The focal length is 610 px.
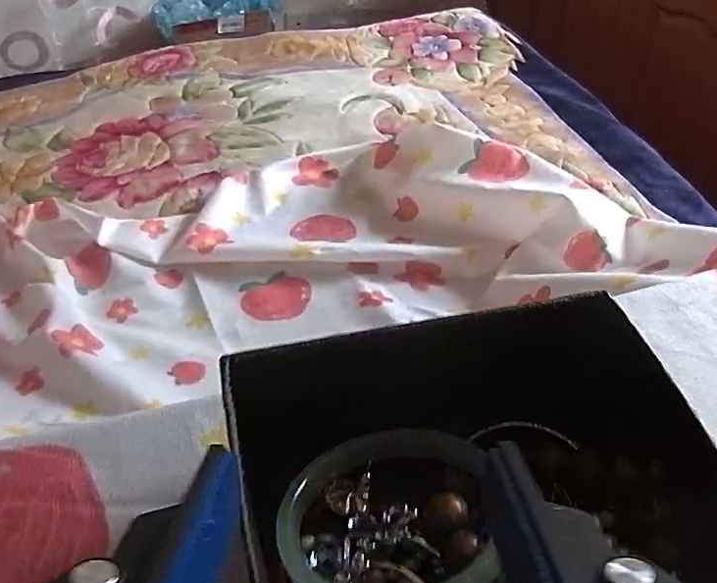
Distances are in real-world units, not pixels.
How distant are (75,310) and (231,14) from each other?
134.0 centimetres

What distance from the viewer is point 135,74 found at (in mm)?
1081

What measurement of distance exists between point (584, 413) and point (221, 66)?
108.2cm

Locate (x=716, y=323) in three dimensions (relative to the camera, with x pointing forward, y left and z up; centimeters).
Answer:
(26.0, -17.6, -1.5)

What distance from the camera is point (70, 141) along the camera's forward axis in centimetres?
92.5

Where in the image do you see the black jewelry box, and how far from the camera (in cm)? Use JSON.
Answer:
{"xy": [561, 356], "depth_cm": 19.4}

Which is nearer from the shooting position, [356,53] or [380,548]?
[380,548]

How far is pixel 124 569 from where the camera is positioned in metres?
0.075

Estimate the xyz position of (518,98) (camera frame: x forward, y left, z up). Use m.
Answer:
(1.057, -0.296, 0.359)

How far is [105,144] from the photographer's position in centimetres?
91.9

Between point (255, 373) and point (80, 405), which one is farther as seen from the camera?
point (80, 405)

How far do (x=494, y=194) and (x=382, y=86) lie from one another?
0.494m

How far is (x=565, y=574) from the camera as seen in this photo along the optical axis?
0.249 ft

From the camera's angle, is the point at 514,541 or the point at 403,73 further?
the point at 403,73

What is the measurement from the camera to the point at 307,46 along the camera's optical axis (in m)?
1.153

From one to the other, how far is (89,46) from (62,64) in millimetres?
105

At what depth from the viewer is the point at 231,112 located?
0.987m

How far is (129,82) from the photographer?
1.061 metres
